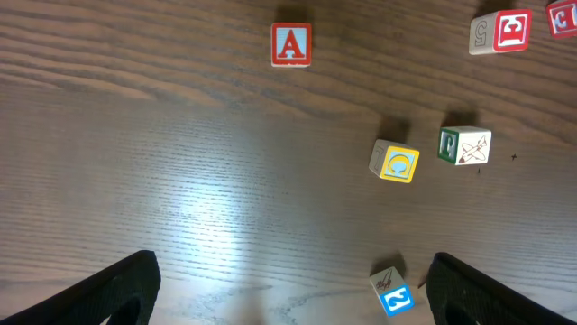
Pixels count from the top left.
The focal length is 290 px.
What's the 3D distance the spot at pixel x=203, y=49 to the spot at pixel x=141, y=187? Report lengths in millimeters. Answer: 137
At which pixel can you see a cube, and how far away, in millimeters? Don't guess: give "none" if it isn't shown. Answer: x=291, y=46, 219 millimetres
